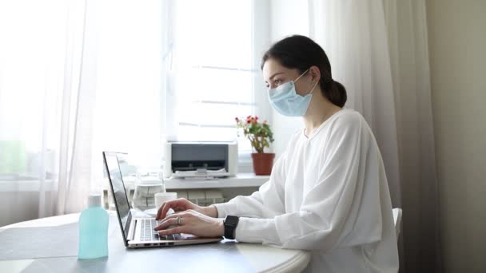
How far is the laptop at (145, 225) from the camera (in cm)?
89.1
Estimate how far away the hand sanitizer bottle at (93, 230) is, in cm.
73.6
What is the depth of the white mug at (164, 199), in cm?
121.0
